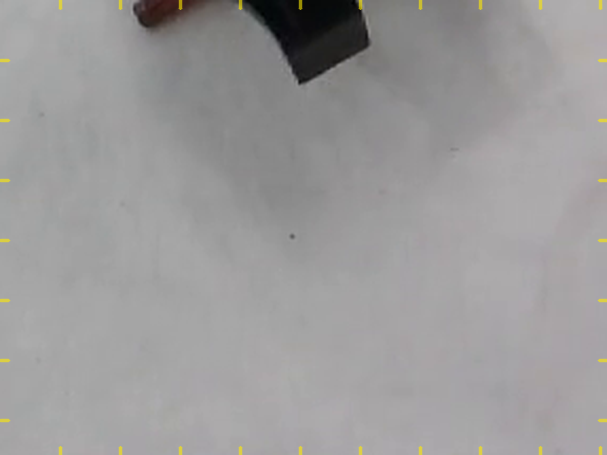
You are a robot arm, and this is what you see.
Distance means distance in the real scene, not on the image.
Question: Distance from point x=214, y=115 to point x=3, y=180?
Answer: 71 mm

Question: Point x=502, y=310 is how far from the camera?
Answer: 311 mm

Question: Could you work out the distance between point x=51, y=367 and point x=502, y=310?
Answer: 138 mm

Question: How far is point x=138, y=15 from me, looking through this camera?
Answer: 333 mm

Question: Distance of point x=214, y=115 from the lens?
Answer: 327 mm

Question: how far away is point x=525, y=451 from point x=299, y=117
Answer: 120 mm

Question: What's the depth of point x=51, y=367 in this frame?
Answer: 319 mm

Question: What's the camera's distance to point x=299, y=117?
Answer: 324 mm

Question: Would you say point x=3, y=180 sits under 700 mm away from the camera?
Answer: Yes

